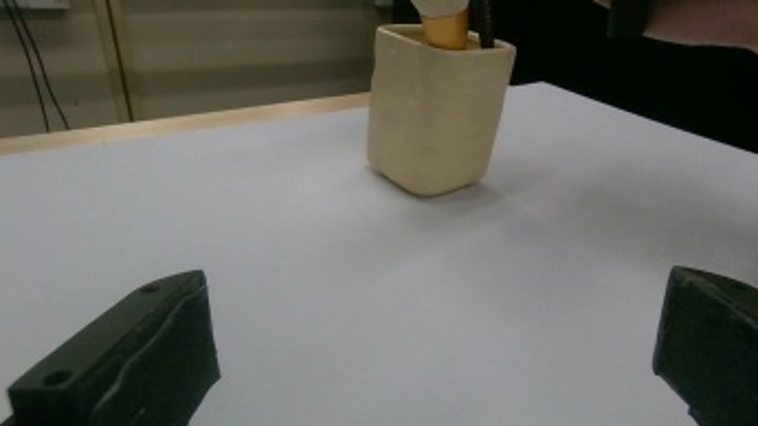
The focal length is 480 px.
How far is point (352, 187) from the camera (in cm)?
36.8
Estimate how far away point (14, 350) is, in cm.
20.8
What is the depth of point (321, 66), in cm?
173.9
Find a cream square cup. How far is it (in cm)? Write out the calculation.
Pixel: (436, 86)
Opposite edges: (421, 195), (444, 52)
Apparent span = sqrt((444 - 421)^2 + (195 - 52)^2) = 145 px
Physical span: about 10.0 cm
Distance from the camera = focal length * physical span / apparent span = 480 * 10.0 / 145 = 33.1 cm
